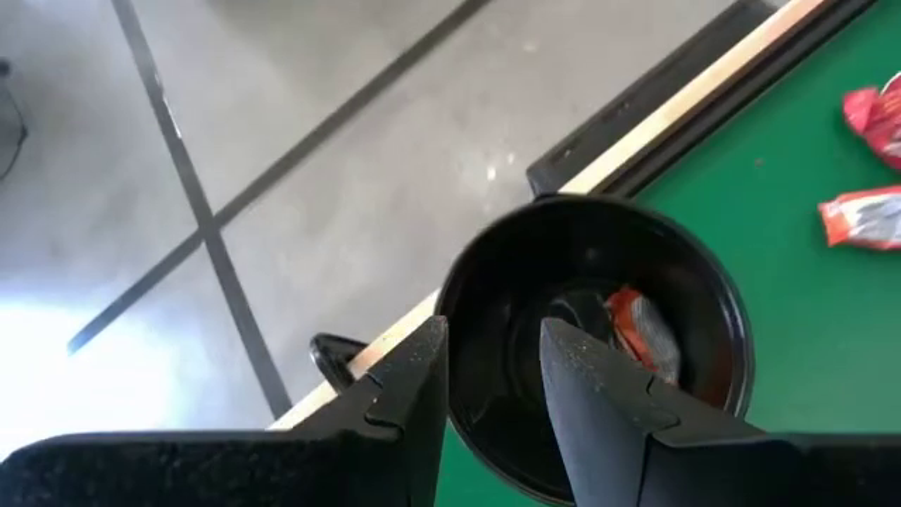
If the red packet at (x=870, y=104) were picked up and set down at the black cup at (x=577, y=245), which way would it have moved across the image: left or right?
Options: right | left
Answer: left
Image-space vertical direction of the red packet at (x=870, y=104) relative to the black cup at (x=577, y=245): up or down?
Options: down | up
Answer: up
